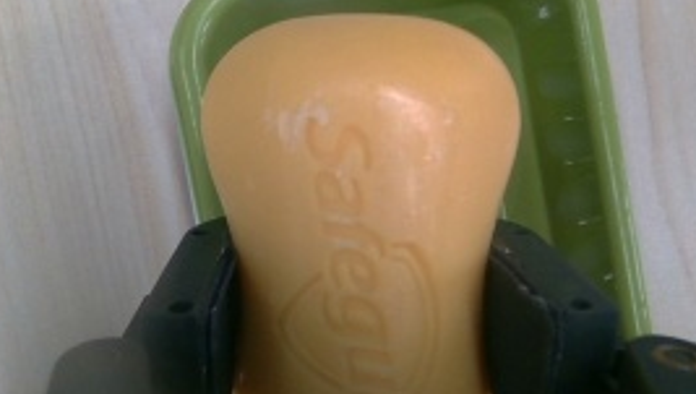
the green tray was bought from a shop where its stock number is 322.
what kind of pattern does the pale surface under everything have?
light wood grain

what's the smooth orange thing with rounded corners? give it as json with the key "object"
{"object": "bar of soap"}

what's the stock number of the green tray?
the green tray's stock number is 322.

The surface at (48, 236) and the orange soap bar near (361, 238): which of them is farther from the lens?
The surface at (48, 236).

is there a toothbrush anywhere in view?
no, there isn't

